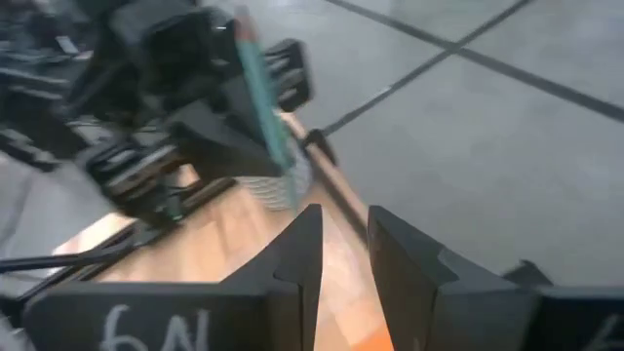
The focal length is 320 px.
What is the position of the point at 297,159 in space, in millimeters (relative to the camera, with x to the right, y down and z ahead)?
(-24, -27, 598)

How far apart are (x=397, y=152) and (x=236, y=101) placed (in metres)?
1.577

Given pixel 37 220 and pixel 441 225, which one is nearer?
pixel 441 225

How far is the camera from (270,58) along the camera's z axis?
10.13 inches

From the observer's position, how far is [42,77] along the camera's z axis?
0.338 m

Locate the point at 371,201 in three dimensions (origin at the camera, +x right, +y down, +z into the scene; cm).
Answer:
(30.7, 13.9, 158.2)

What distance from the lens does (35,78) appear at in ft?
1.122

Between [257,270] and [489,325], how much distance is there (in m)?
0.041

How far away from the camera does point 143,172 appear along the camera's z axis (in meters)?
0.213

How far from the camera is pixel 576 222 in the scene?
1.159 m

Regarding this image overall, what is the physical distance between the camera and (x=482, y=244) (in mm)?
1248

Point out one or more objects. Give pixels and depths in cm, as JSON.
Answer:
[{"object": "pencil", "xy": [261, 93], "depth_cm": 15.1}]

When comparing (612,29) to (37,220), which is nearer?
(612,29)

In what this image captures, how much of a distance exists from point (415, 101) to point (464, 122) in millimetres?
340

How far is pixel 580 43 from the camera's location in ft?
5.427

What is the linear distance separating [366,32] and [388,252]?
2.816m

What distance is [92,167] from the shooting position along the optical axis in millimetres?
197
